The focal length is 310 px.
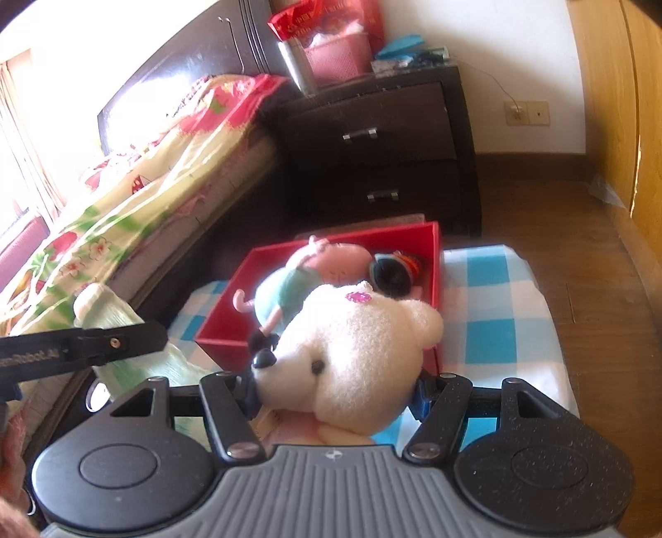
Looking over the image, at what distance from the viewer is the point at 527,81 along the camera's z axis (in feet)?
2.295

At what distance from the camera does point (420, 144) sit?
66.8 cm

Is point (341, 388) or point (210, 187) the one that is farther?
point (210, 187)

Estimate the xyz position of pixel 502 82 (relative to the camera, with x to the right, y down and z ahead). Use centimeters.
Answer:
(56.6, -68.4, 74.8)

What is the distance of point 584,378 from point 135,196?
100.9 cm

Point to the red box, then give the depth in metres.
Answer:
(436, 257), 0.313 metres

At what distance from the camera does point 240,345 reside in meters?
0.316

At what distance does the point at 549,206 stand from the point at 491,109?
15.27 inches

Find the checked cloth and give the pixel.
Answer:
[496, 323]

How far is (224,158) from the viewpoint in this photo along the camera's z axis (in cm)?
65.7

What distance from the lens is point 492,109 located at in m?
0.833

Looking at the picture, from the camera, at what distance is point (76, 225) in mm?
575

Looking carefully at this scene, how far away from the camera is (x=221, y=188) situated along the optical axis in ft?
2.221

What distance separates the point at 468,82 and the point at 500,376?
39.02 inches

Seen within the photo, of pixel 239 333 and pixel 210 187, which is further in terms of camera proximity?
pixel 210 187

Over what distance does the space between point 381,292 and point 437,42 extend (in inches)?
37.05

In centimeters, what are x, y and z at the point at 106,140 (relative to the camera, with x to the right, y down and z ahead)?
(-150.6, -97.3, 145.3)

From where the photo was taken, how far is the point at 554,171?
2.818 ft
